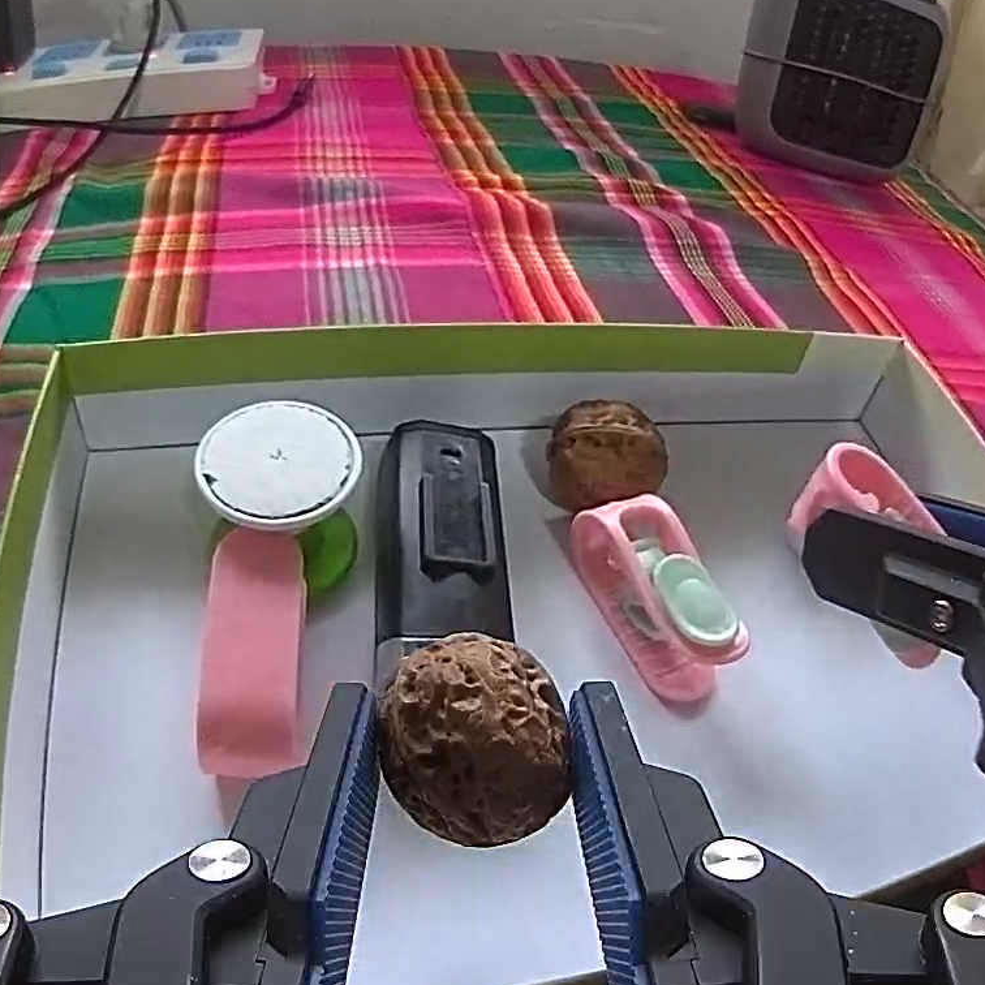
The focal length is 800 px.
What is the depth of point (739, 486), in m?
0.217
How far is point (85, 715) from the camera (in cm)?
14.7
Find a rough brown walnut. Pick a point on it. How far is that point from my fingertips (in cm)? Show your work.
Where the fingertips would meet: at (469, 712), depth ~ 13.1 cm
Rough brown walnut: at (474, 760), depth ~ 10.4 cm
Ahead = object depth - fingertip depth = 10.4 - 13.1 = -2.7 cm
Right of the fingertips ~ 0.1 cm
Down from the fingertips ~ 0.0 cm
Total distance = sqrt(ahead**2 + right**2 + down**2) = sqrt((-2.7)**2 + 0.1**2 + 0.0**2) = 2.7 cm
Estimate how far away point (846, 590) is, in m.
0.142
